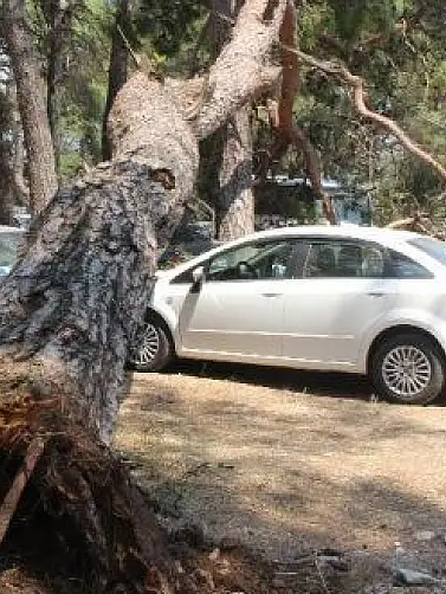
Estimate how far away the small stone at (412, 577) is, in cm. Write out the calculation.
Edge pixels: (394, 575), (437, 580)
Physical size ~ 20.2 cm
Size in pixels = sqrt((437 - 394)**2 + (580 - 575)**2) = 43 px
Focal length ~ 1050 px
Depth = focal length * physical size / size in pixels = 1050 * 20.2 / 43 = 493.3 cm
